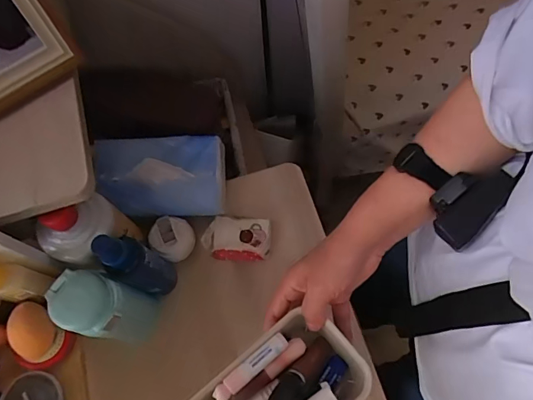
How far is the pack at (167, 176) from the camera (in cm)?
54.9
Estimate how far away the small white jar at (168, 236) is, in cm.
55.9
